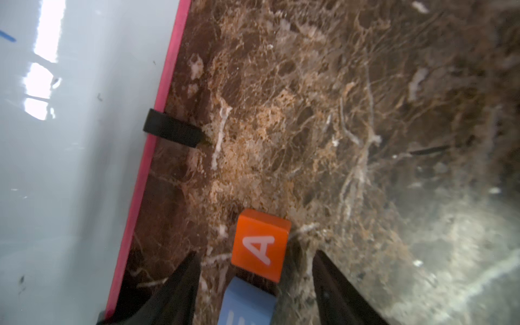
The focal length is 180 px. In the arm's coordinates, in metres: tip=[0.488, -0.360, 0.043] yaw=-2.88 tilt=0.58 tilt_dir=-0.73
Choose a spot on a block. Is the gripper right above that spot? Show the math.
Block: pixel (262, 230)
Where the gripper would land: (260, 252)
Error right in the image ≈ 0.002 m
Error up in the image ≈ 0.012 m
Image right, in the arm's axes = (cos(yaw), sin(yaw)) = (cos(-2.88), sin(-2.88)) = (-0.966, -0.259)
Image up, in the arm's axes = (-sin(yaw), cos(yaw)) = (0.259, -0.966)
Move = error right × image right + error up × image up = 0.002 × (-0.966, -0.259) + 0.012 × (0.259, -0.966) = (0.001, -0.012) m
Target = tip + move = (0.488, -0.360) + (0.001, -0.012) = (0.489, -0.372) m
Length of the move = √(0.001² + (-0.012)²) = 0.012 m
Lined up (within 0.02 m)? 0.012 < 0.02, so yes
